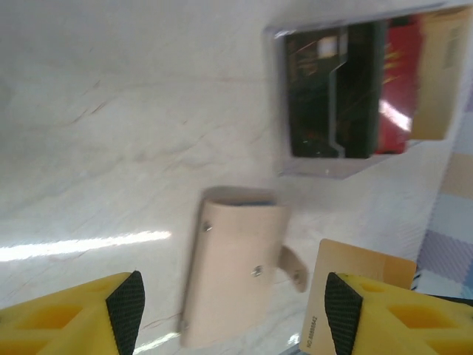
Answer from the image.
To line the gripper up with the card holder near (355, 89), it needs to move 0.076 meters right.
The Euclidean distance from the gripper fingertips to the gold-orange card near (346, 260) is 0.111 meters.
For the fingers to point right at the card holder near (355, 89), the wrist-cam view says move up.
In camera coordinates, the card holder near (355, 89) has a depth of 0.181 meters.
